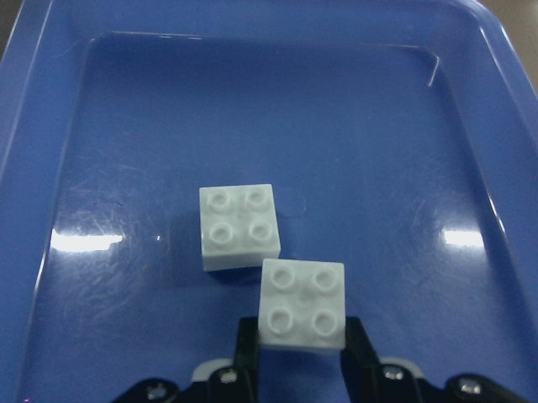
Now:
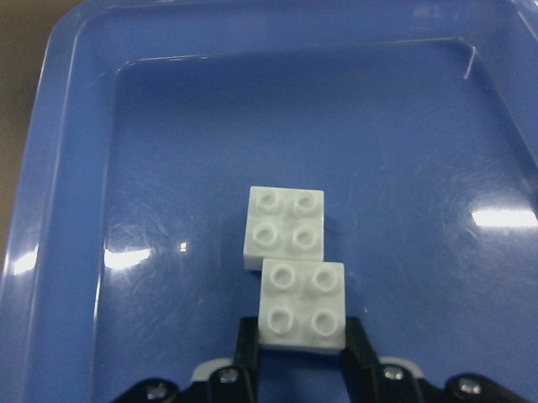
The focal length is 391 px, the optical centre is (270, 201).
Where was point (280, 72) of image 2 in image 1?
[251, 60]
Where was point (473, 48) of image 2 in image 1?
[437, 58]
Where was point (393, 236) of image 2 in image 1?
[338, 224]
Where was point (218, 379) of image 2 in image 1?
on the gripper
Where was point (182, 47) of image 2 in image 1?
[159, 24]
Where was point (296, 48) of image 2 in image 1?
[270, 38]
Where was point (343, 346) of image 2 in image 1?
on the gripper
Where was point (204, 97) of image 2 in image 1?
[174, 75]
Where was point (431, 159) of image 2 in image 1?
[384, 156]
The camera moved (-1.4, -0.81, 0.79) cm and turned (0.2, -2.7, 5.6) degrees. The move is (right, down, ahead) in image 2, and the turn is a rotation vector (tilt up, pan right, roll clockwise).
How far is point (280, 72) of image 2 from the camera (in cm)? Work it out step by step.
In image 1: (251, 60)
Lens distortion: small
With the camera's turn undone = (251, 60) rotated by (-0.2, 2.7, -5.6) degrees = (256, 63)
Shift in x = 256 - 280 = -24 px
Pixels from centre = 256 - 270 = -14 px
Depth = (focal length * move right - pixels from centre * move ahead) / shift = (391 * (-1.4) - (-14) * 0.79) / (-24) = (-547.4 - (-11.06)) / (-24) = -536.34 / (-24) = 22.3 cm
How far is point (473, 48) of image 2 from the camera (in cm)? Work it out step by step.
In image 1: (437, 58)
Lens distortion: small
With the camera's turn undone = (437, 58) rotated by (-0.2, 2.7, -5.6) degrees = (444, 40)
Shift in x = 444 - 473 = -29 px
Pixels from centre = 444 - 270 = 174 px
Depth = (focal length * move right - pixels from centre * move ahead) / shift = (391 * (-1.4) - 174 * 0.79) / (-29) = (-547.4 - 137.46) / (-29) = -684.86 / (-29) = 23.6 cm
